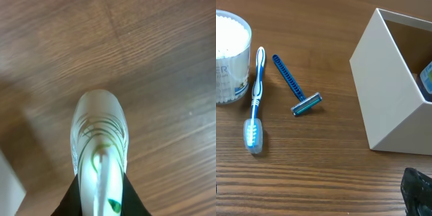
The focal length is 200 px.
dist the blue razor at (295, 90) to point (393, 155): 0.161 m.
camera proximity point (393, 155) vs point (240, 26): Point (240, 26).
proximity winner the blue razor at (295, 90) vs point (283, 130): Point (283, 130).
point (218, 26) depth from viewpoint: 0.204 m.
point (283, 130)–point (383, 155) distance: 0.137 m.
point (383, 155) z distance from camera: 0.266 m.
